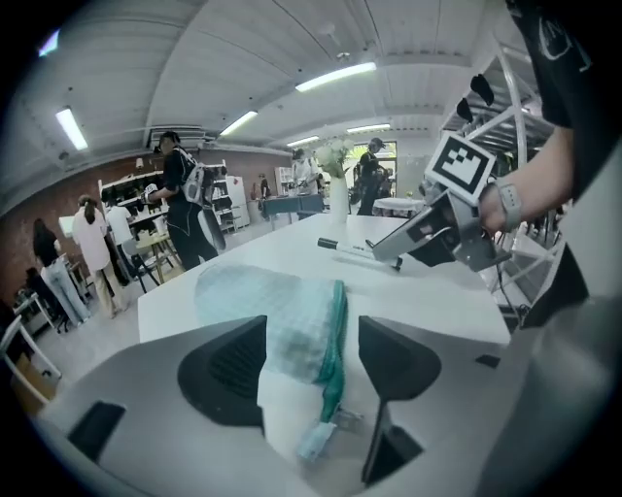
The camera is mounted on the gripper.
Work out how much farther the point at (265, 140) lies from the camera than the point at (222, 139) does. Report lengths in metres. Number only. 0.90
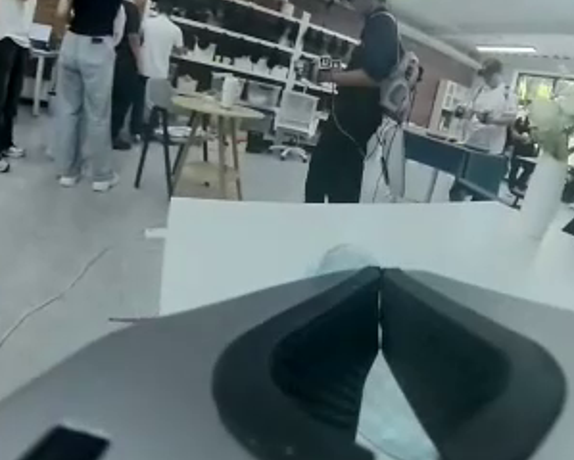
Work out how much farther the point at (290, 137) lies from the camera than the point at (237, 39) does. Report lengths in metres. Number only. 0.78
